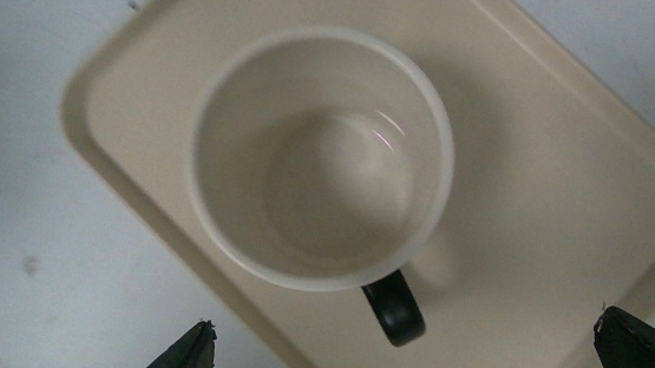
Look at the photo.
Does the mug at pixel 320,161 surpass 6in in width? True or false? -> False.
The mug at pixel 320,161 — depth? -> Approximately 25.0cm.
